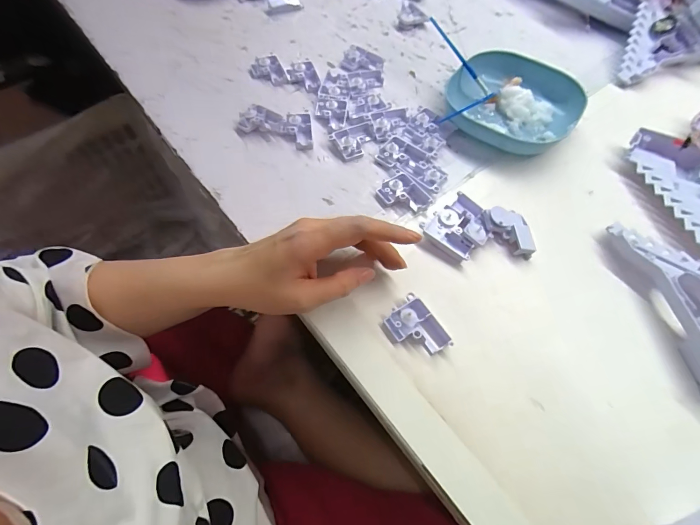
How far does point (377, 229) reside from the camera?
0.251 metres

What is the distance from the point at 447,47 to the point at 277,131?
0.895 feet

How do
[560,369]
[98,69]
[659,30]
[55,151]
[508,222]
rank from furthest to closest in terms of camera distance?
[98,69] → [55,151] → [659,30] → [508,222] → [560,369]

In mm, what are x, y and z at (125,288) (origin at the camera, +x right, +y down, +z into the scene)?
(-187, 22, 301)

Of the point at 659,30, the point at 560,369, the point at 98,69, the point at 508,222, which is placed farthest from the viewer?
the point at 98,69

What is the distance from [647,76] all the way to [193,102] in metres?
0.556

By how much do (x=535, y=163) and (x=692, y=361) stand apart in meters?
0.225

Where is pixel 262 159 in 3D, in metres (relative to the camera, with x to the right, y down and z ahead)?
(-0.092, -0.108, 0.379)

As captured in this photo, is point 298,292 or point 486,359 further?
point 486,359

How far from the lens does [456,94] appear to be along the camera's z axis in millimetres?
437

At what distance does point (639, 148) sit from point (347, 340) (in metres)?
0.375

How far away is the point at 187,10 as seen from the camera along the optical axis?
0.510 metres

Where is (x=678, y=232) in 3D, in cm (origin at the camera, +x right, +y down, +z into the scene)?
(31.2, -2.8, 34.3)

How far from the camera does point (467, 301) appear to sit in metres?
0.317

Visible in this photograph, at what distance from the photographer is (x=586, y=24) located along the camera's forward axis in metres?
0.520

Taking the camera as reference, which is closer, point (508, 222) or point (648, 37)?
point (508, 222)

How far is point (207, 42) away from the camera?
0.468 m

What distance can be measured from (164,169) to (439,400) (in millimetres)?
1058

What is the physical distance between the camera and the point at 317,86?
0.427 m

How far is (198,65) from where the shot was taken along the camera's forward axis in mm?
450

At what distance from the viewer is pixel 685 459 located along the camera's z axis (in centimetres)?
26.0

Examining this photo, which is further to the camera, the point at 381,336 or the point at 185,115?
the point at 185,115

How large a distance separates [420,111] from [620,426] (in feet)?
1.139
